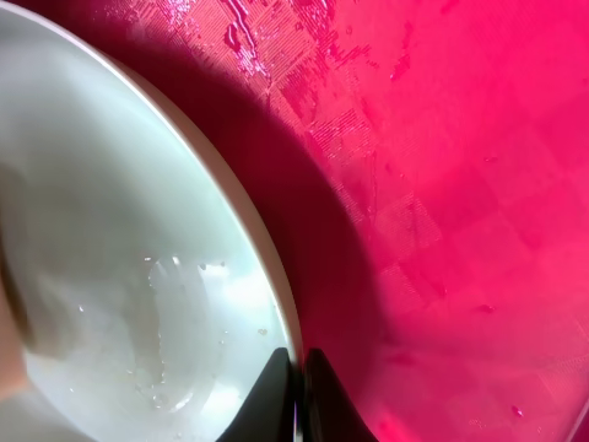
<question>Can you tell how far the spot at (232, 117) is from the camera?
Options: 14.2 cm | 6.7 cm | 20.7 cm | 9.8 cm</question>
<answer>9.8 cm</answer>
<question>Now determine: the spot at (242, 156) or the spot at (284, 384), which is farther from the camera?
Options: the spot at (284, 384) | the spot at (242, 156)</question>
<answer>the spot at (242, 156)</answer>
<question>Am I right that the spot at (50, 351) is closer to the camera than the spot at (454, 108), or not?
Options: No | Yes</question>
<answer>No</answer>
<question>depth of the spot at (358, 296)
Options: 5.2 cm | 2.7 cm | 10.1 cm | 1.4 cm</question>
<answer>10.1 cm</answer>
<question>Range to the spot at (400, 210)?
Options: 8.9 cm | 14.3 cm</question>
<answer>8.9 cm</answer>
